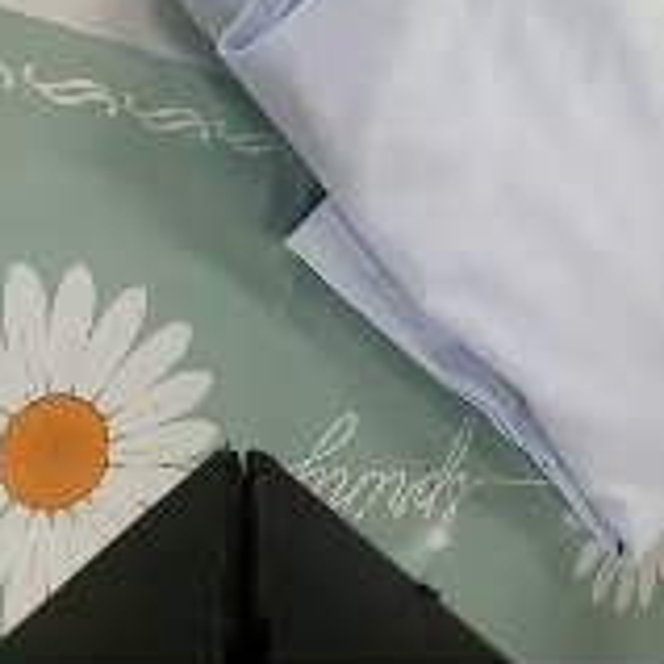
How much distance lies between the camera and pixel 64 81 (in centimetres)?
30.3

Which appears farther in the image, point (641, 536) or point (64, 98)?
point (641, 536)

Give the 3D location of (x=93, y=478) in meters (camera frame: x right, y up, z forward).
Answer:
(-0.078, -0.048, 0.325)

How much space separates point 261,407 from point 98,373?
2.61 inches

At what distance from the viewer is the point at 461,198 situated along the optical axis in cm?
36.0

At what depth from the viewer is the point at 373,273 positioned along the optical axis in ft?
1.263

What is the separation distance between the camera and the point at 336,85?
0.323 metres

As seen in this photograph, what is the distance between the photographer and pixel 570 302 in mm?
398

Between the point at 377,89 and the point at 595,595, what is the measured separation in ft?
0.954

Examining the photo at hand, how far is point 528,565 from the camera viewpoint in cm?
46.5

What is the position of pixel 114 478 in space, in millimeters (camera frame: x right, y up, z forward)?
(-72, -49, 330)

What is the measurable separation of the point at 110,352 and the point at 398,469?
139 millimetres

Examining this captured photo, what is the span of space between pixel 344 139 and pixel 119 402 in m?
0.114

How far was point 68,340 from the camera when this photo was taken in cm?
31.4

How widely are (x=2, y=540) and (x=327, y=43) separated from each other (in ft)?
0.613

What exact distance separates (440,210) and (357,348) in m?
0.064

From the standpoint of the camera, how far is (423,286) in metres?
0.366

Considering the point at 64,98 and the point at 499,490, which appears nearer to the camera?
the point at 64,98

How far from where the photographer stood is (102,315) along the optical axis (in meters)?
0.320

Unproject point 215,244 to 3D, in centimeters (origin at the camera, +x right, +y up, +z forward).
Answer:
(-4.0, 3.0, 34.2)
